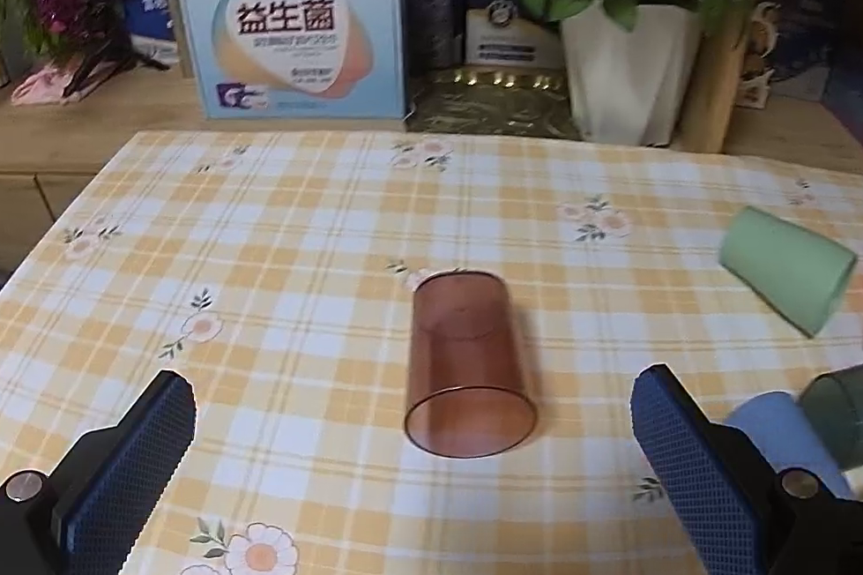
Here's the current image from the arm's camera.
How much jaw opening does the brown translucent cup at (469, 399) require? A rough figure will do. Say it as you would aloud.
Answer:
six centimetres
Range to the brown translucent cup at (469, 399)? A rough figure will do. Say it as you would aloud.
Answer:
twenty-five centimetres
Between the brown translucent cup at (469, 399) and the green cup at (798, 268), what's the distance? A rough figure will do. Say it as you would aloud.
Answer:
twenty-seven centimetres
